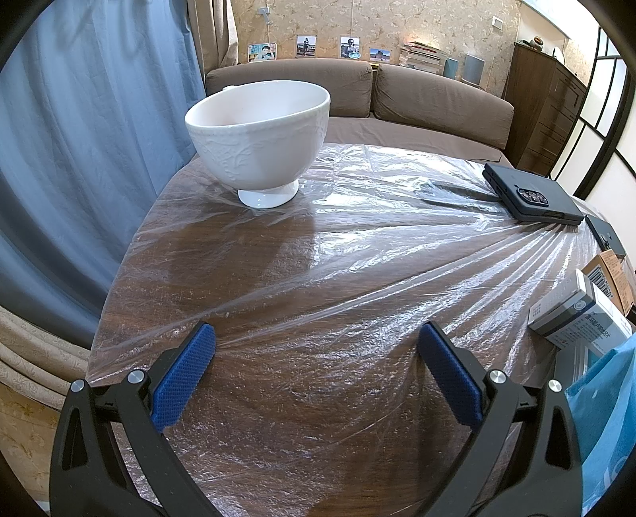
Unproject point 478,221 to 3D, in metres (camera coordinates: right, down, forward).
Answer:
(0.120, -0.028, 0.150)

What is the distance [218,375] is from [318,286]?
0.064 meters

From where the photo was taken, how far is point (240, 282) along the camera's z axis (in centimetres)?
12.2

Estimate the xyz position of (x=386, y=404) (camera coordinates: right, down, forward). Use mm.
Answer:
(30, 61, 88)

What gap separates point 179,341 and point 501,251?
0.203 m

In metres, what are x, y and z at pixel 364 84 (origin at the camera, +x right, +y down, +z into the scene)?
(0.255, -0.905, 1.005)

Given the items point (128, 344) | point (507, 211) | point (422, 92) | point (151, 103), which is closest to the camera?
point (128, 344)

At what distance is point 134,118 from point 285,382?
96.0cm

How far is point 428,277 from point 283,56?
4.924 ft

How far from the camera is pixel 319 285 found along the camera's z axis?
4.79 inches

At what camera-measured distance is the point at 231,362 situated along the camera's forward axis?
9.8cm

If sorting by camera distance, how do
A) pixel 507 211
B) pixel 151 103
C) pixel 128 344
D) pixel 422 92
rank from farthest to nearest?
1. pixel 422 92
2. pixel 151 103
3. pixel 507 211
4. pixel 128 344

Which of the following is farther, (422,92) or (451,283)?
(422,92)

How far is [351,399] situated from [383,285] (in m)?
0.058

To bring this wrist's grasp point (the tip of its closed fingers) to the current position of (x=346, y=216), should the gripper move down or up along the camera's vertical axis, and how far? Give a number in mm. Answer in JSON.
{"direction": "up", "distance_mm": 62}

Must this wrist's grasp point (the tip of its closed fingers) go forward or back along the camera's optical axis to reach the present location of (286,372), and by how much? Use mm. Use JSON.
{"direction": "back", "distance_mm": 34}

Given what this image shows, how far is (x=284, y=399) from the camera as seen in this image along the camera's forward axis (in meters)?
0.090

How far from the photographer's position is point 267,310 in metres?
0.113

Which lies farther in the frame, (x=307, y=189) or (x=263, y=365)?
(x=307, y=189)

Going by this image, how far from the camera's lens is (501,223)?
149 millimetres

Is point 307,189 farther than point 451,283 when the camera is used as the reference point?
Yes

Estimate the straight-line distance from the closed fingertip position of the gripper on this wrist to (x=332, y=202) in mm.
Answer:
78

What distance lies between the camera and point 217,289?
0.391 ft

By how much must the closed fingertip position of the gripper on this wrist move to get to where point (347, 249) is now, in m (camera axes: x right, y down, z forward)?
(0.018, -0.040, 0.003)

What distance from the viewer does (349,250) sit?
0.134m

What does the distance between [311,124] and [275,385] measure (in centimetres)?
11.9

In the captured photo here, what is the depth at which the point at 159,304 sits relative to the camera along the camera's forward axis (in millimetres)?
113
